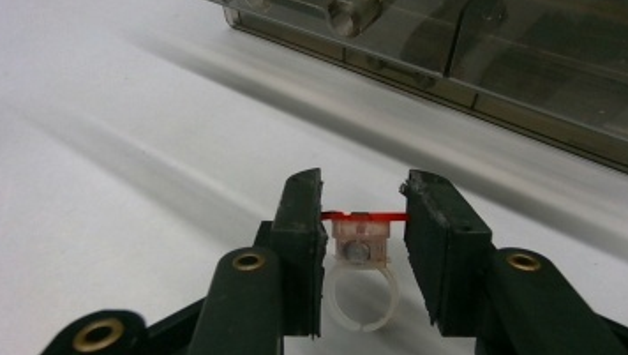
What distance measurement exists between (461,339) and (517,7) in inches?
3.81

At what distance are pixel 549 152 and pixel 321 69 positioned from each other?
0.120 m

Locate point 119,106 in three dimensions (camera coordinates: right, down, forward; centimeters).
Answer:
(-9.7, -3.5, 19.6)

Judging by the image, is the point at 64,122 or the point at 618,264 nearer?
the point at 618,264

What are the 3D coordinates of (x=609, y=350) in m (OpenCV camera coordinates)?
(0.038, 0.022, 0.047)

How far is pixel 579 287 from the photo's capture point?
0.418 ft

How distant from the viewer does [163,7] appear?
0.257m

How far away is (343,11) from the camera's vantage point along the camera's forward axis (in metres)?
0.086

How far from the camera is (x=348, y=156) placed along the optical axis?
0.169 metres

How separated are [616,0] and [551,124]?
11.7 cm

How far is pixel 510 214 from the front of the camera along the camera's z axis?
0.147m

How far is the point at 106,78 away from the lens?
0.211 metres

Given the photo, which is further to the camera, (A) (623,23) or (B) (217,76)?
(B) (217,76)

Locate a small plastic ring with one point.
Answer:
[362, 278]

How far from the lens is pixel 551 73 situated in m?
0.076

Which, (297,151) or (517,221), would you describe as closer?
(517,221)

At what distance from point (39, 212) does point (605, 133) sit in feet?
0.622

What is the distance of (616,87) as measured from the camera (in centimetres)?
7.0
